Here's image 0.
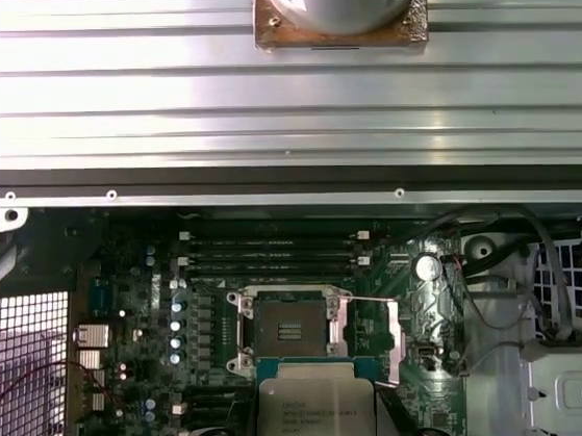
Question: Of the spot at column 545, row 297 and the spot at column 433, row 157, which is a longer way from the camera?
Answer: the spot at column 433, row 157

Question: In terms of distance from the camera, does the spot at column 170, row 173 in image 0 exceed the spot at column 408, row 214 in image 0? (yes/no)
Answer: no

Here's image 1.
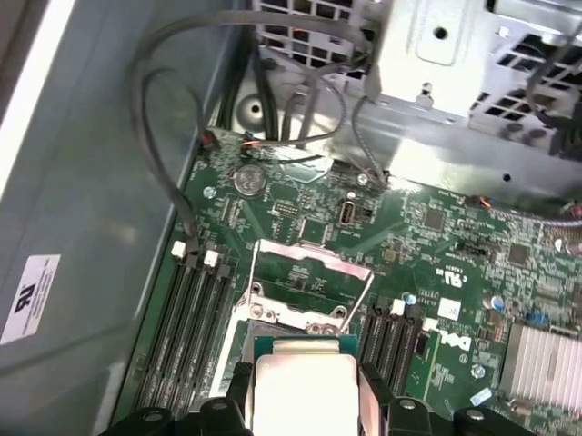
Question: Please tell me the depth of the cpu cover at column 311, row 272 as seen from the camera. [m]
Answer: 0.231m

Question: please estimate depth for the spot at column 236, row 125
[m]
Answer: 0.260m

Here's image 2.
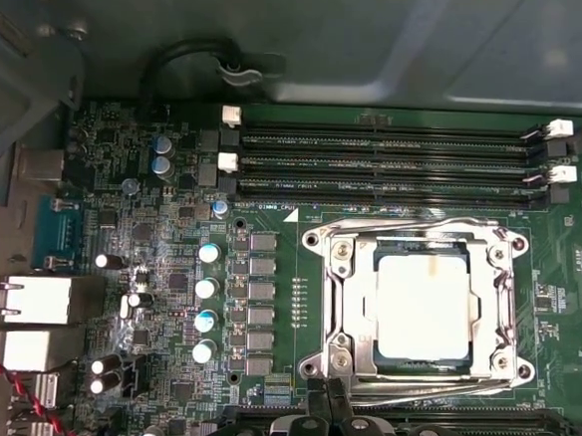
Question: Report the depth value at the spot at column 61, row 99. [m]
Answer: 0.134m

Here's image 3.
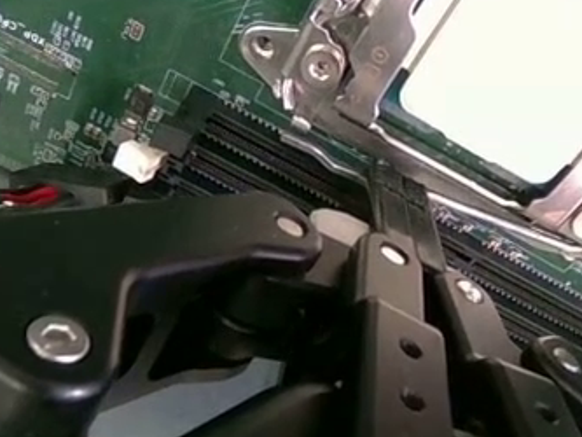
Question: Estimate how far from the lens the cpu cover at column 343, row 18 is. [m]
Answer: 0.136m

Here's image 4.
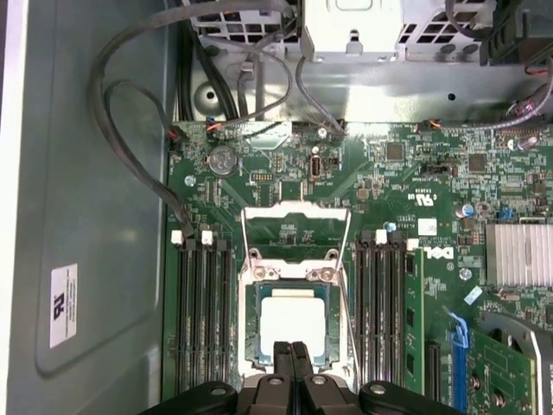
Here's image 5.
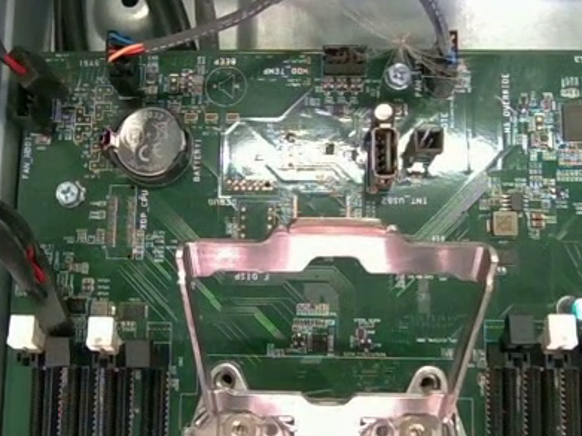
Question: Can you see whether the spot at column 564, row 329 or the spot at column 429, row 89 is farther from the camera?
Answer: the spot at column 429, row 89

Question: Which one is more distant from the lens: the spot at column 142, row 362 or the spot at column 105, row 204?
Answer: the spot at column 105, row 204

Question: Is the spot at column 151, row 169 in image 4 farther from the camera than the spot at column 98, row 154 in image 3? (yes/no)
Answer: yes

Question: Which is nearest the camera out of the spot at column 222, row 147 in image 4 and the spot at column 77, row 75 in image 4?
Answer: the spot at column 77, row 75 in image 4

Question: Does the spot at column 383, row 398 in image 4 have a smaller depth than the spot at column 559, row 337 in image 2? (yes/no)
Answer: yes

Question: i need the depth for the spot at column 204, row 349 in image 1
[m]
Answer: 0.223m

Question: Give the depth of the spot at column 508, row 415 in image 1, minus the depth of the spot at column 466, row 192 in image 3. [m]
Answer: 0.064m

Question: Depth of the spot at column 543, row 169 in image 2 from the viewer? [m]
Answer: 0.169m

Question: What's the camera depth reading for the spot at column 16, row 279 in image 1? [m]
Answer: 0.114m

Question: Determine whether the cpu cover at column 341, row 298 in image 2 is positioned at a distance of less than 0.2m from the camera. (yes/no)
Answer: yes

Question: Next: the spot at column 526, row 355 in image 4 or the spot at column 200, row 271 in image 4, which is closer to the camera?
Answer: the spot at column 526, row 355 in image 4

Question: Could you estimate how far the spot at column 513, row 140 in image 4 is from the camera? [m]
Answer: 0.242m

